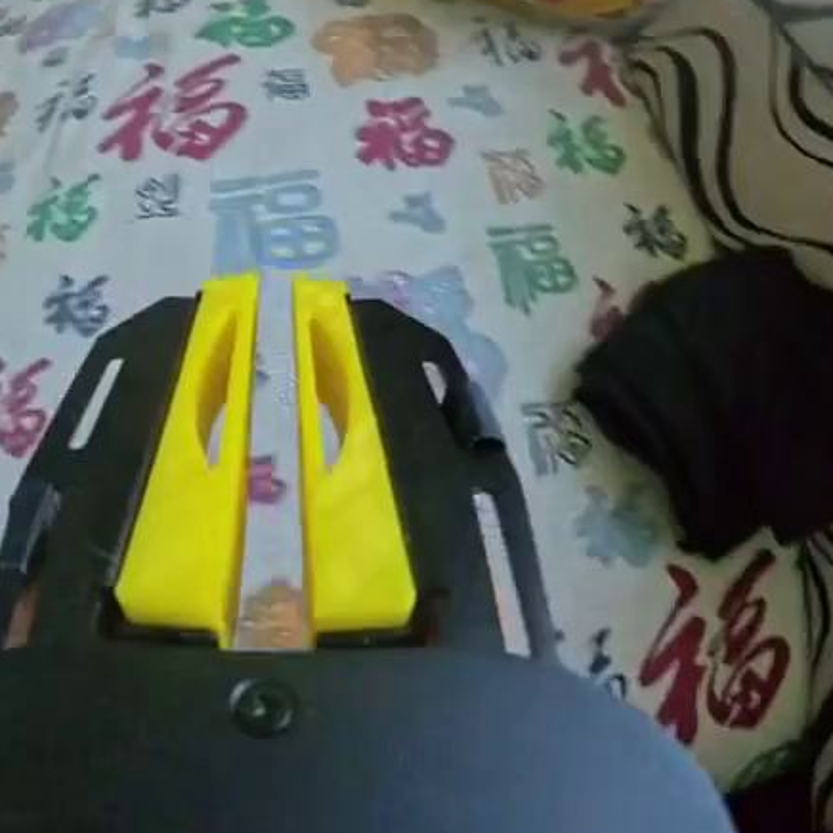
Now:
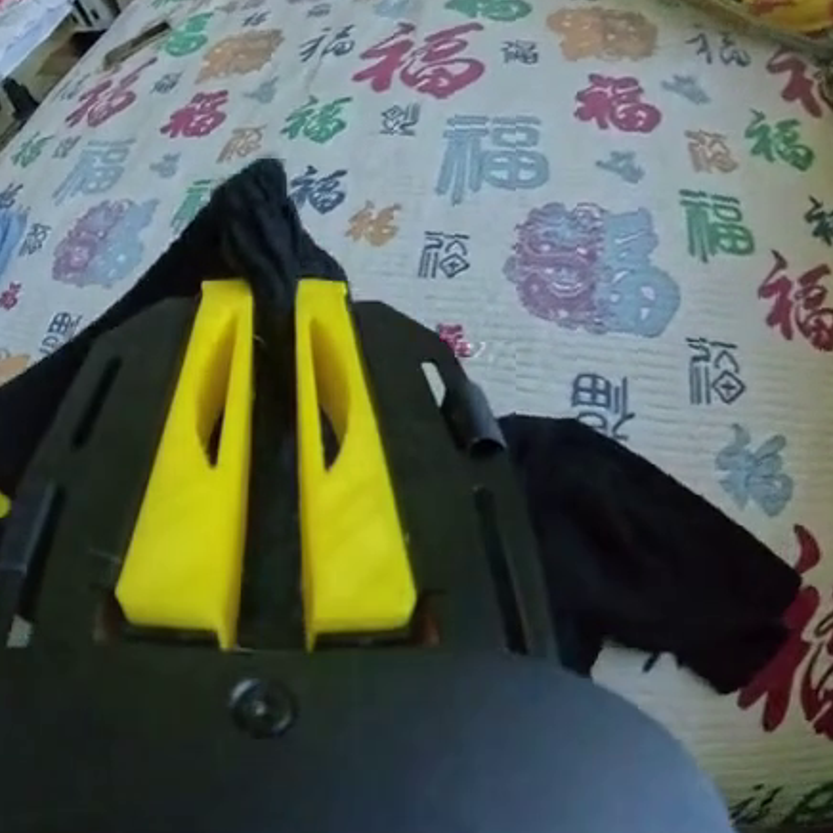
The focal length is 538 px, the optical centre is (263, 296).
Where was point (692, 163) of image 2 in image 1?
[495, 192]
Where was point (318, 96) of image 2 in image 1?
[61, 177]
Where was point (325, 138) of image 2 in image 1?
[76, 234]
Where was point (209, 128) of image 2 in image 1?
out of view
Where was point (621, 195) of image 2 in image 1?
[424, 251]
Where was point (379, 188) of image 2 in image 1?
[146, 293]
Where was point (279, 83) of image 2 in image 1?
[17, 164]
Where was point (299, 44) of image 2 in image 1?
[34, 108]
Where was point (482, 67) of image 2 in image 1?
[245, 112]
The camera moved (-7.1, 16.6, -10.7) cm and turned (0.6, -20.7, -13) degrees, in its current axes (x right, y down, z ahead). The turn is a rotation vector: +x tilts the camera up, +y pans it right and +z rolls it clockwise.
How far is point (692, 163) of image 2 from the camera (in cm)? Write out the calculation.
Match in image 1: (495, 192)
Lens distortion: too large to triangulate
Depth ≈ 64.7 cm
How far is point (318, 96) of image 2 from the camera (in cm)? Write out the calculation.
Match in image 1: (61, 177)
Lens distortion: too large to triangulate
Depth ≈ 99.4 cm
